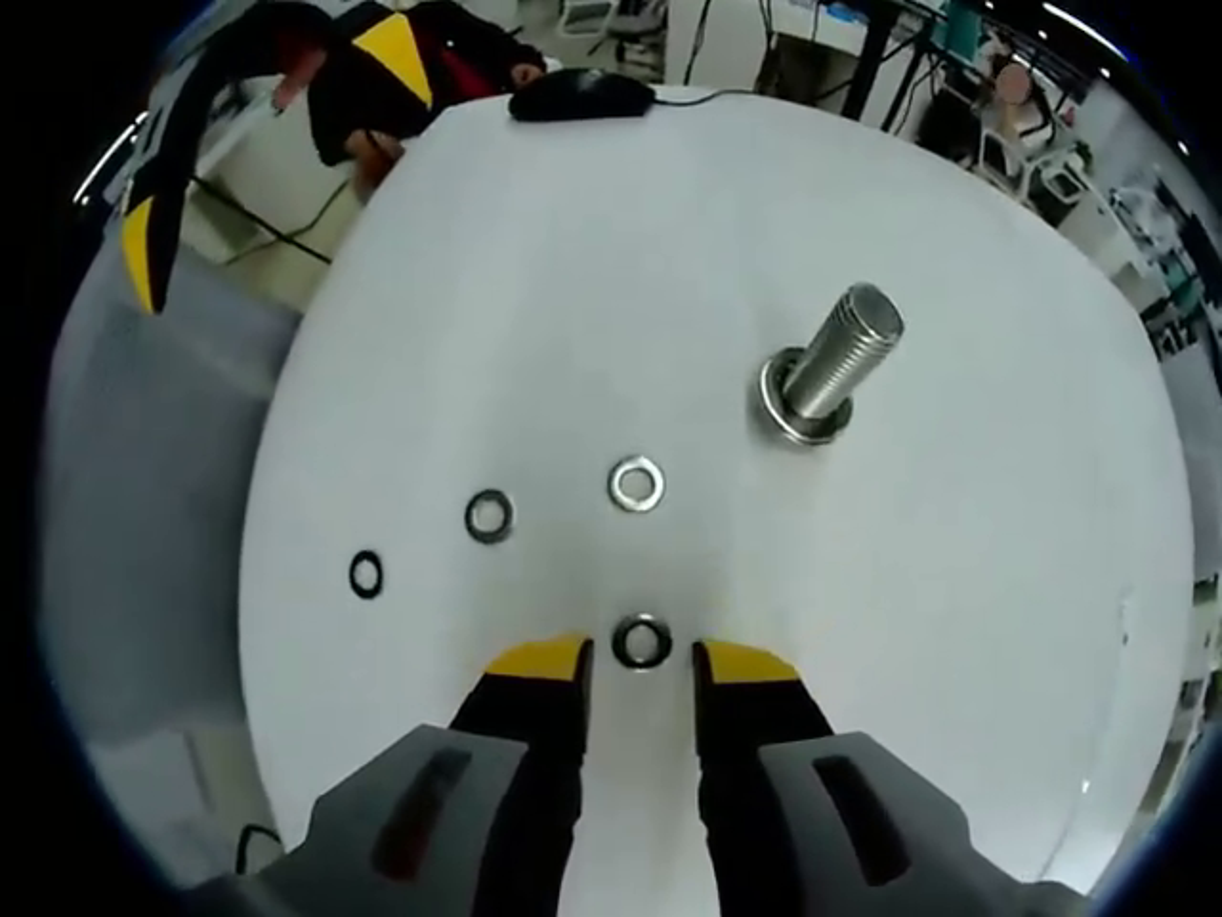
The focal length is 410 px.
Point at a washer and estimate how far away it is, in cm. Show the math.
Location: (644, 644)
Edge pixels: (611, 641), (673, 641)
Size in the image = 673 - 611 = 62 px
Actual size ~ 2.0 cm
Distance from the camera = focal length * actual size / size in the image = 410 * 2.0 / 62 = 13.2 cm
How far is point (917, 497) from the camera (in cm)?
13.3
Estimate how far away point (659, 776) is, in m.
0.108
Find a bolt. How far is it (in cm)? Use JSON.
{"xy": [831, 365], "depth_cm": 9.9}
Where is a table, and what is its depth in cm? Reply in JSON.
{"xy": [575, 287], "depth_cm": 16.2}
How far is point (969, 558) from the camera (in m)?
0.124
